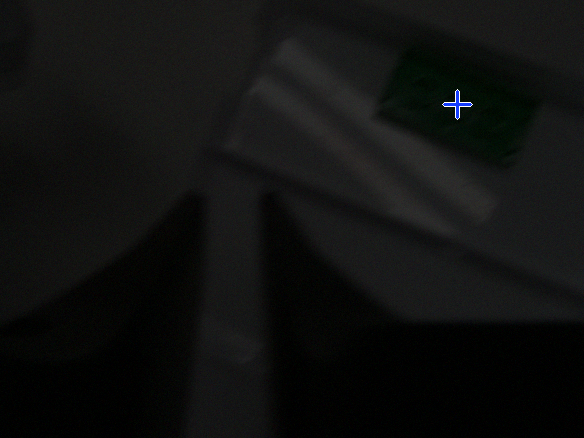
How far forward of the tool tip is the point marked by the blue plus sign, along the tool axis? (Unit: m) Around 0.116 m
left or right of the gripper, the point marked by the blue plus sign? Right
